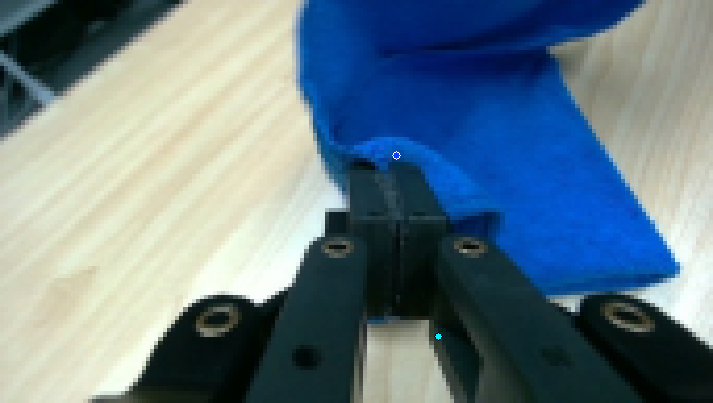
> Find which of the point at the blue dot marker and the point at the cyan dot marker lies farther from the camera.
point at the blue dot marker
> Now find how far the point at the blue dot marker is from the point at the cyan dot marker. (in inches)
3.0
